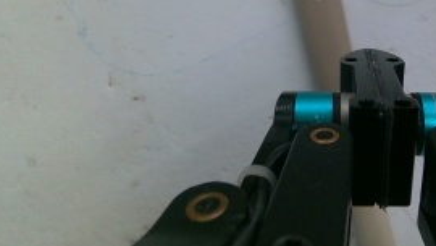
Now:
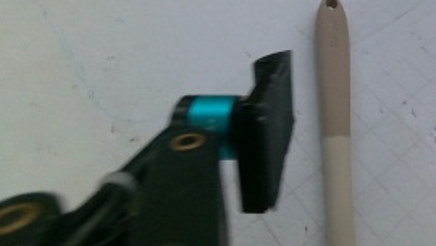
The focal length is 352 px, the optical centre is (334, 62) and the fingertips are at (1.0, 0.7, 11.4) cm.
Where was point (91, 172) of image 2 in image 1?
[82, 136]
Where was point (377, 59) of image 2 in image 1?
[435, 27]
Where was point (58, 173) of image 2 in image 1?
[39, 134]
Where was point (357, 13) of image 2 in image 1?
out of view
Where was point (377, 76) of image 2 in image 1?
[435, 50]
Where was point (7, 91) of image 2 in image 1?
out of view
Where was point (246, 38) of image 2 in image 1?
out of view
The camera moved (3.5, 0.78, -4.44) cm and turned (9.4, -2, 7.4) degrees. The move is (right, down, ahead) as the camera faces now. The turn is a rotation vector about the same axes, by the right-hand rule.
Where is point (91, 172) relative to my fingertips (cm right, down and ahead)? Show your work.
Same point in image 1: (82, 136)
Lens distortion: small
Corrected for the turn = (82, 136) rotated by (-9.4, 2, -7.4) degrees = (102, 229)
Disparity in y = 229 - 172 = 57 px
Pixels from centre = 229 - 62 = 167 px
Depth = (focal length * move down - pixels from centre * move ahead) / disparity = (352 * 0.78 - 167 * (-4.44)) / 57 = (274.56 - (-741.48)) / 57 = 1016.04 / 57 = 17.8 cm
Right of the camera = (x - centre x) * depth / focal length = (91 - 334) * 17.8 / 352 = -12.3 cm
Down from the camera = (y - centre y) * depth / focal length = (172 - 62) * 17.8 / 352 = 5.6 cm
Offset = (right, down, depth) - fingertips = (-12.3, 5.6, 17.8) - (1.0, 0.7, 11.4) = (-13.3, 4.9, 6.4) cm
Would closing now pinch that exact spot? no
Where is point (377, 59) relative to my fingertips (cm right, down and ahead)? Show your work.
Same point in image 1: (435, 27)
Lens distortion: small
Corrected for the turn = (435, 27) rotated by (-9.4, 2, -7.4) degrees = (446, 71)
Disparity in x = 446 - 377 = 69 px
Pixels from centre = 446 - 334 = 112 px
Depth = (focal length * move right - pixels from centre * move ahead) / disparity = (352 * 3.5 - 112 * (-4.44)) / 69 = (1232 - (-497.28)) / 69 = 1729.28 / 69 = 25.1 cm
Right of the camera = (x - centre x) * depth / focal length = (377 - 334) * 25.1 / 352 = 3.1 cm
Down from the camera = (y - centre y) * depth / focal length = (59 - 62) * 25.1 / 352 = -0.2 cm
Offset = (right, down, depth) - fingertips = (3.1, -0.2, 25.1) - (1.0, 0.7, 11.4) = (2.1, -0.9, 13.7) cm
Would closing now pinch that exact spot? no
